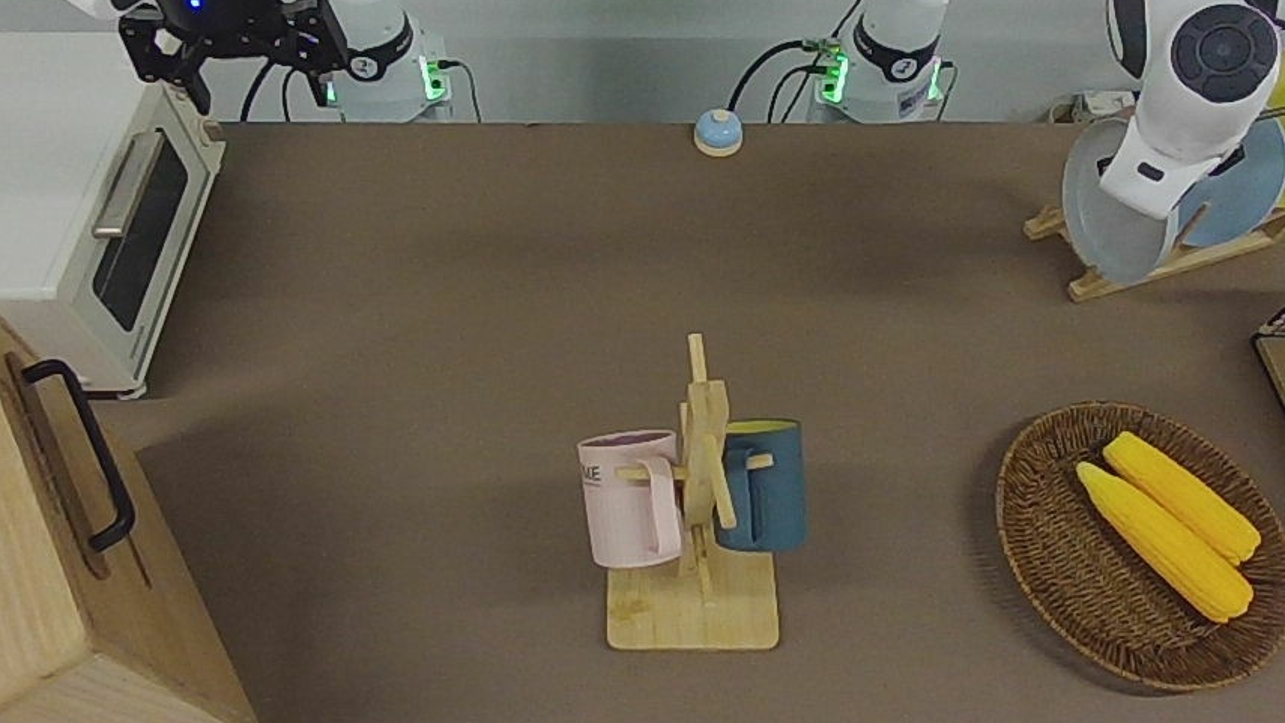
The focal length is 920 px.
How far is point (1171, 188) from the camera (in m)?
0.810
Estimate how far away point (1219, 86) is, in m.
0.681
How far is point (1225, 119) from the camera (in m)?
0.705
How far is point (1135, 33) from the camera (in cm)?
74.7
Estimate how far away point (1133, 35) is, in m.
0.748
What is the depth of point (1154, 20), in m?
0.729
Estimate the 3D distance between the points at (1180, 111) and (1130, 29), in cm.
8.4
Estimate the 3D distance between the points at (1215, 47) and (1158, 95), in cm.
5.5
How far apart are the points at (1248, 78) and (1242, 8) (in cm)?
5.3
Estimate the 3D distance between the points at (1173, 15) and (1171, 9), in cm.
0.6
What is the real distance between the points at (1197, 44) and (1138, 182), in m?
0.165
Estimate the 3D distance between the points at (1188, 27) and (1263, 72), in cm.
6.1
